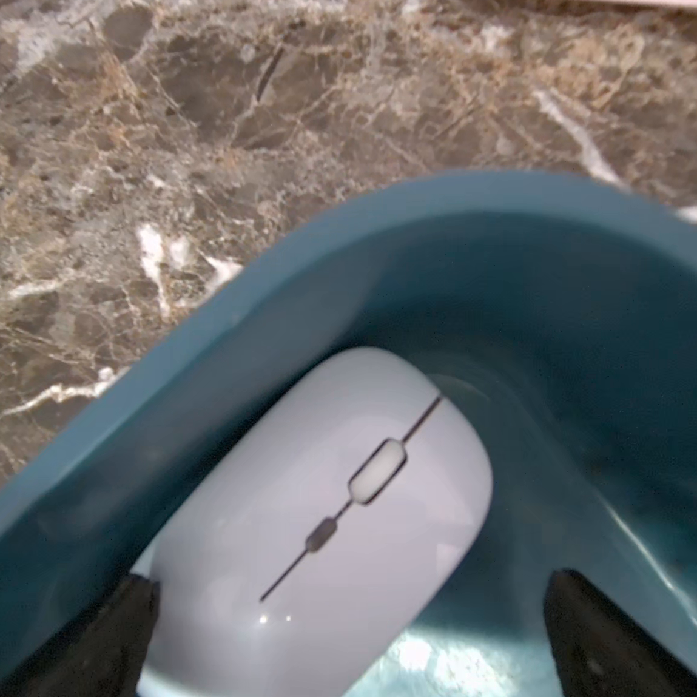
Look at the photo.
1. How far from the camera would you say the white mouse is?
94 mm
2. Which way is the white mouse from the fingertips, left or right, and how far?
5 mm to the left
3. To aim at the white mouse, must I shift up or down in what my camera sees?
Up
